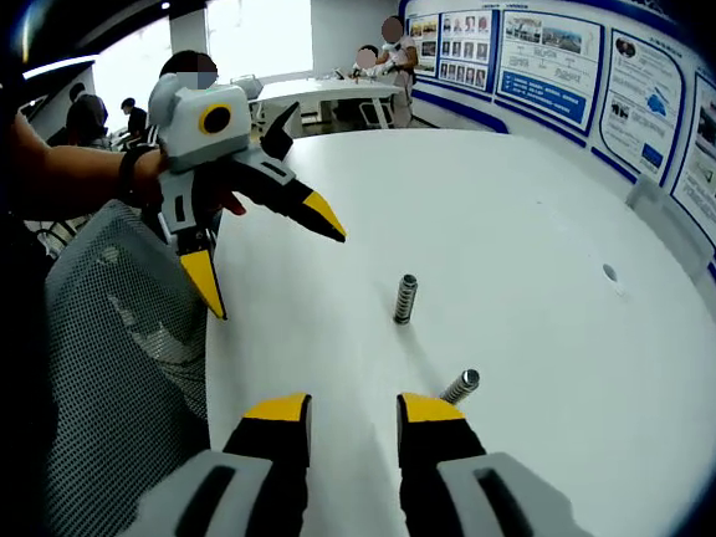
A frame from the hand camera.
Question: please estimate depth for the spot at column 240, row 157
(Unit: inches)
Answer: around 7.6 in

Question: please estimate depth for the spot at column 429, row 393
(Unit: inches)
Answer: around 7.8 in

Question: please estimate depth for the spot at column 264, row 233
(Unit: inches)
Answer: around 14.0 in

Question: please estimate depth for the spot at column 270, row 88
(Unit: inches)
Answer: around 90.7 in

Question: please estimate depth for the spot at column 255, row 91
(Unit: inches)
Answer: around 108.2 in

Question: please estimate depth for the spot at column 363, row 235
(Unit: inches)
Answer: around 13.7 in

